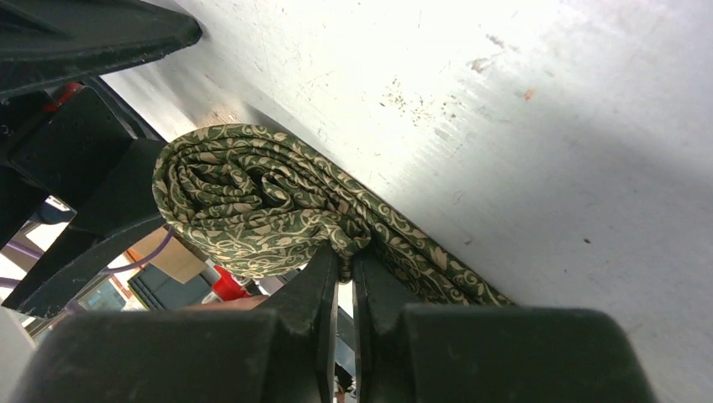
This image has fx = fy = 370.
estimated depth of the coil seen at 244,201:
5 in
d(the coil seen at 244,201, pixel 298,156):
1 in
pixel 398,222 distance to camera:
4 in
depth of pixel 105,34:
5 in
